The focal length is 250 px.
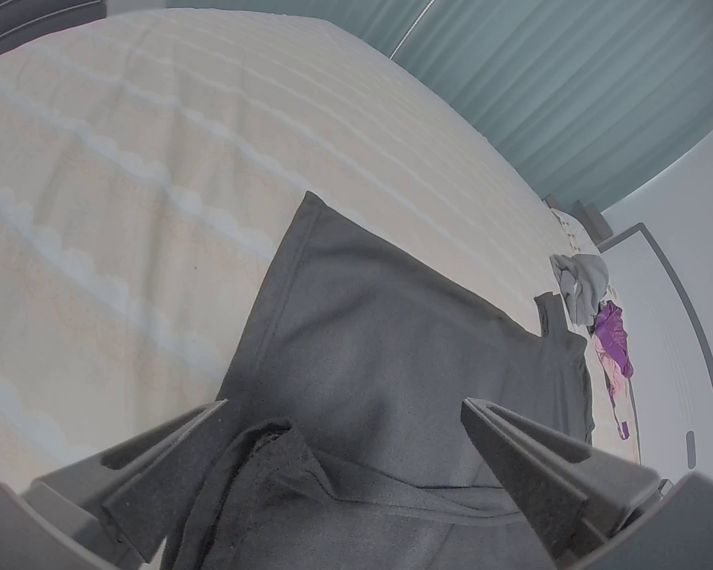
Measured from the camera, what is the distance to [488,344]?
232mm

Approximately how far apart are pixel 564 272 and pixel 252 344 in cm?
74.0

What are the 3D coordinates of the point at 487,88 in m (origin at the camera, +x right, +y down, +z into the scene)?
(0.712, -1.048, 1.045)

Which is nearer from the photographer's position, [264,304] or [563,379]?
[264,304]

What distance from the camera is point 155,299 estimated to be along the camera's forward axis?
10.7 centimetres

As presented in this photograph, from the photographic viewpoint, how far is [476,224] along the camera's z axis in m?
0.36

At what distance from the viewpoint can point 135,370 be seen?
0.09 meters

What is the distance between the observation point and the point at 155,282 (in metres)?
0.11

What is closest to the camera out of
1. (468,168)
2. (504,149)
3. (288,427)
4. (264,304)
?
(288,427)

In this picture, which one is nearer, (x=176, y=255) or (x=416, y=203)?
(x=176, y=255)

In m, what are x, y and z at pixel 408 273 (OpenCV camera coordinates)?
(0.045, -0.010, 0.213)

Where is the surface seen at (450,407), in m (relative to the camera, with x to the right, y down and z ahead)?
(0.072, 0.092, 0.173)

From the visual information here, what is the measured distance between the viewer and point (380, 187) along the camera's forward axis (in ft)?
0.86

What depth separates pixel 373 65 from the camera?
588 millimetres

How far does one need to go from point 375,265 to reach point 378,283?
0.01 m

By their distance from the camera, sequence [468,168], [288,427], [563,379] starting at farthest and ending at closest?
[468,168]
[563,379]
[288,427]

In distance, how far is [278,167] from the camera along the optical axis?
19.5 cm

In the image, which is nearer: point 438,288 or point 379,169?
point 438,288

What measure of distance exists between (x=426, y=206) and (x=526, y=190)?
3.061 feet

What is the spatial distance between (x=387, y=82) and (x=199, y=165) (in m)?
0.61

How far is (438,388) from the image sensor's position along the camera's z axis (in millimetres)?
175

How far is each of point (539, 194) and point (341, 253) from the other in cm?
186.7

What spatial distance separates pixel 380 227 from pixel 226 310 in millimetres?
155
